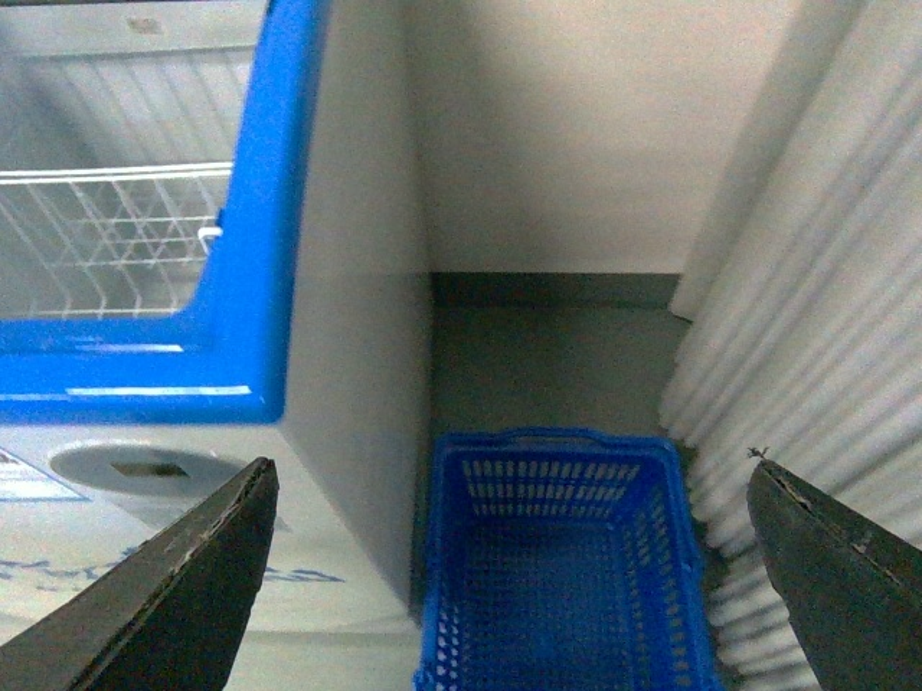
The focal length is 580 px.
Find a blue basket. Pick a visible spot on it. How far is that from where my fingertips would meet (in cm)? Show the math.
Where the fingertips would meet: pixel (506, 481), depth ≈ 10.0 cm
Blue basket: pixel (565, 560), depth ≈ 79.2 cm
Forward = object depth - fingertip depth = 79.2 - 10.0 = 69.2 cm
Right of the fingertips ≈ 13.6 cm
Down from the fingertips ≈ 26.6 cm
Total distance = √(forward² + right² + down²) = √(69.2² + 13.6² + 26.6²) = 75.4 cm
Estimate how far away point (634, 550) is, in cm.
76.4
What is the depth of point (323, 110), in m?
0.325
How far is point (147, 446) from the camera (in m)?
0.272
